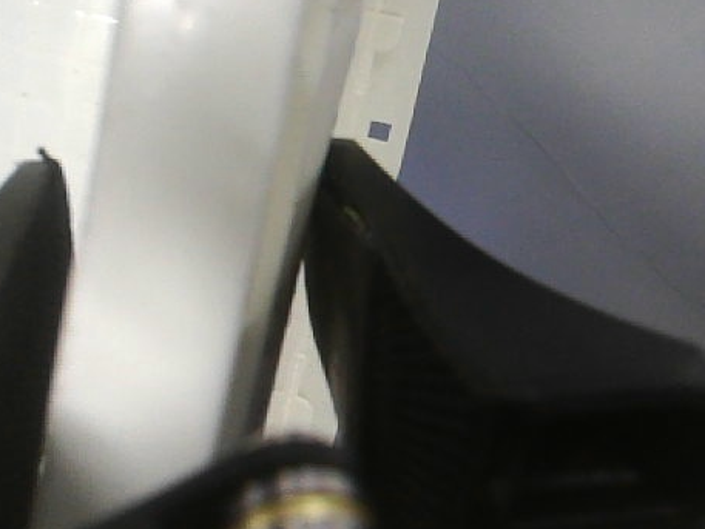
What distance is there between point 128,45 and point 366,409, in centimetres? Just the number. 5.2
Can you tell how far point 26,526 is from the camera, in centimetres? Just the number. 9.5
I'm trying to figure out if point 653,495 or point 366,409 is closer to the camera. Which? point 653,495
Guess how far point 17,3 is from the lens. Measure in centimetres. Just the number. 27.4
